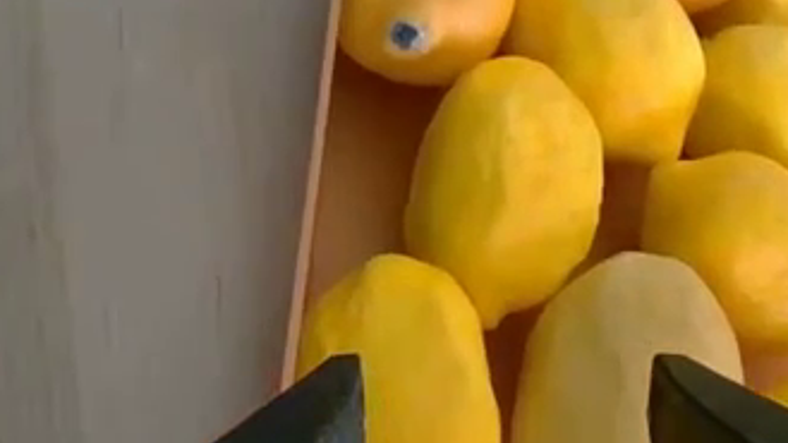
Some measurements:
In 3D, how far are the fingertips from the yellow lemon at (741, 219) in inches?
=> Roughly 4.9 inches.
